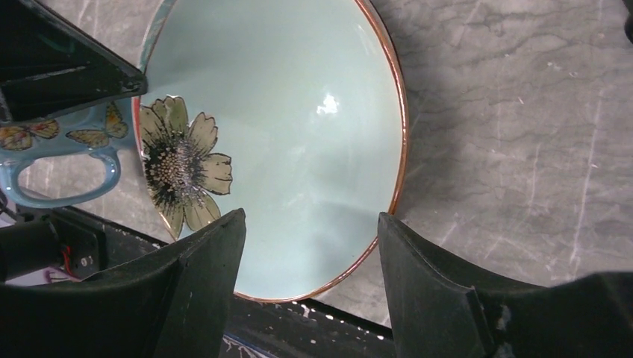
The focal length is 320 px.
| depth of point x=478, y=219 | 189 millimeters |
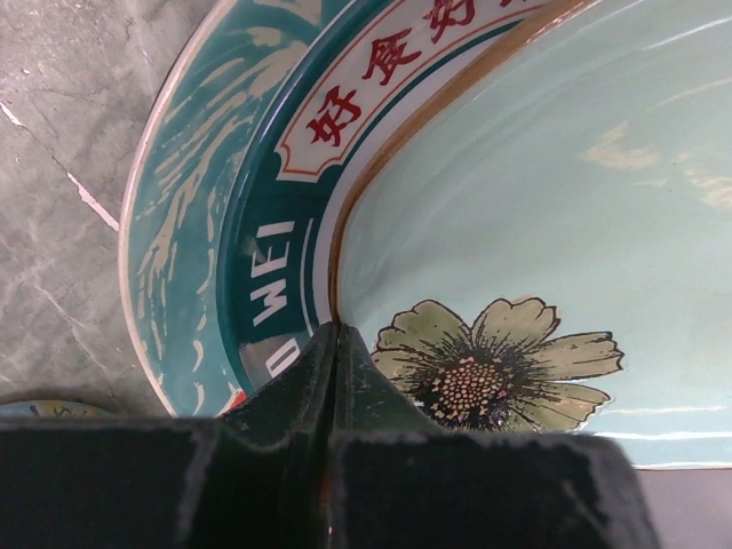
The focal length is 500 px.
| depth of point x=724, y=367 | 200 millimeters |
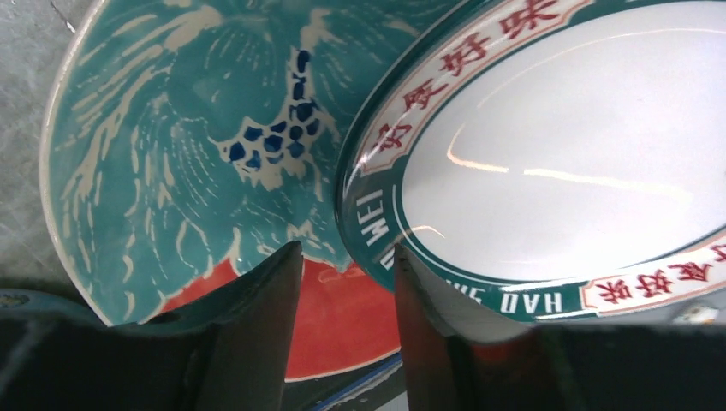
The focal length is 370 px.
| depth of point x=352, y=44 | 128 millimeters |
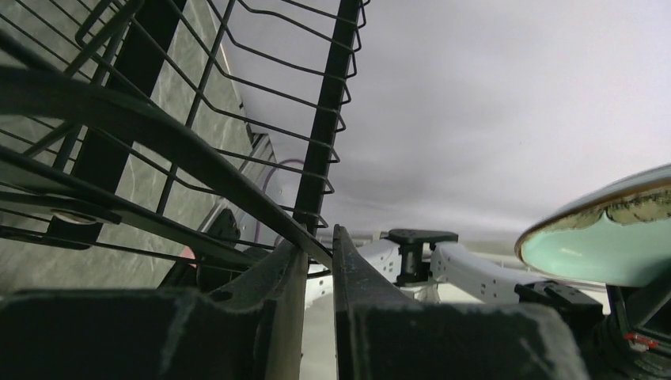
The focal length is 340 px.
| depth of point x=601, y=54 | 465 millimeters |
